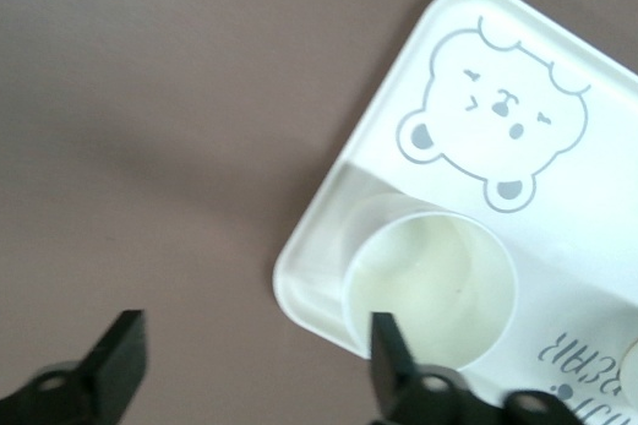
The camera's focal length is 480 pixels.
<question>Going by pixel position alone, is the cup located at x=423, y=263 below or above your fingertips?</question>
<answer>In the picture, the cup located at x=423, y=263 is above the fingertips.</answer>
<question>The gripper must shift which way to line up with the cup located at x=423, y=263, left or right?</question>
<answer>I'm going with right.</answer>
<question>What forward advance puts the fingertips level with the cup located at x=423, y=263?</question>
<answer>Approximately 0.120 m.</answer>
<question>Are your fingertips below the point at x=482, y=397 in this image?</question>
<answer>No.</answer>
